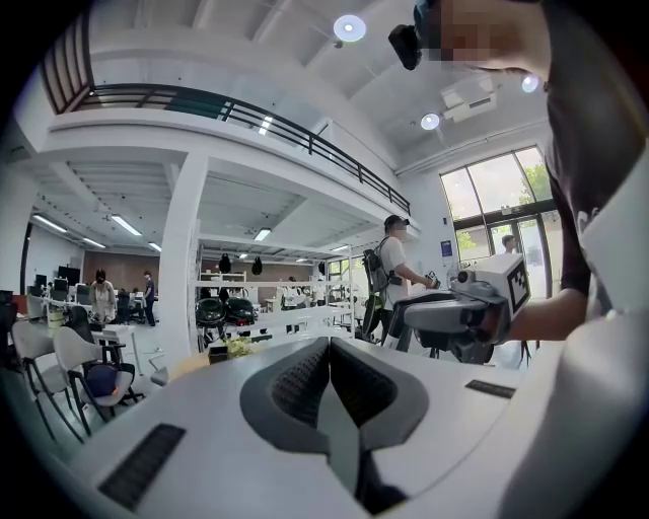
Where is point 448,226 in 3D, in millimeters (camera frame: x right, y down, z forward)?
(3391, -946, 3516)

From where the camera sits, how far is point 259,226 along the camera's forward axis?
3550mm

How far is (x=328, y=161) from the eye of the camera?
8.289ft

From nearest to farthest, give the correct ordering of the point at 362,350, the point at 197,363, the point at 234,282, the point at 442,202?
the point at 362,350 < the point at 197,363 < the point at 234,282 < the point at 442,202

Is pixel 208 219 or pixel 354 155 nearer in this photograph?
pixel 208 219

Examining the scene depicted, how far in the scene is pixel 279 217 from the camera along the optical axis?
3.047 meters

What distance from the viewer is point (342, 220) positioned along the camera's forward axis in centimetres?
351.1

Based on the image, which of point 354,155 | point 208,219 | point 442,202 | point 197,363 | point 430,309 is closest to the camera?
point 430,309

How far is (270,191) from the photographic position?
7.424 ft

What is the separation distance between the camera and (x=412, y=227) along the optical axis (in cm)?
380.7

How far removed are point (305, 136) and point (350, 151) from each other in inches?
55.67

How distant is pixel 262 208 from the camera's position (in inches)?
109.27

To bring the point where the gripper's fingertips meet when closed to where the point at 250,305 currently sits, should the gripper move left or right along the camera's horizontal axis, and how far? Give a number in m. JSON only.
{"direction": "left", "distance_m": 0.820}

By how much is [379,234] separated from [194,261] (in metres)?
4.508

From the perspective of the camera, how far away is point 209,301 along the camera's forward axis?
1.267 m

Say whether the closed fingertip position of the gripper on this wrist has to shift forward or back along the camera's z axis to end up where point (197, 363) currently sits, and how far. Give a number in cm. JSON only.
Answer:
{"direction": "forward", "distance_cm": 46.1}

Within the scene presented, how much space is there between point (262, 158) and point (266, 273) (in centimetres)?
448.6

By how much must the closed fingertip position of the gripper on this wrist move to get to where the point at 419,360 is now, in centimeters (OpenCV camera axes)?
(4.1, -0.1, -4.6)

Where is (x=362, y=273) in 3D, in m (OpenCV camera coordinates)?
(1.421, 0.484, 5.815)

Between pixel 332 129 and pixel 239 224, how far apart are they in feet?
10.273

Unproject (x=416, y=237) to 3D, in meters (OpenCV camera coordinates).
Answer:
(2.577, -0.658, 3.974)

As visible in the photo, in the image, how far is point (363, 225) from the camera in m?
3.700

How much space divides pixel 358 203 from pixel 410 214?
9.454 ft

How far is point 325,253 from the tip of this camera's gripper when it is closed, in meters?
2.005

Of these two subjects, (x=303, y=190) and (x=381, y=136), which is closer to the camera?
(x=303, y=190)

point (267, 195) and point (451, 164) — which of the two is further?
point (451, 164)

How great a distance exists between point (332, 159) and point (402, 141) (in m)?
3.292
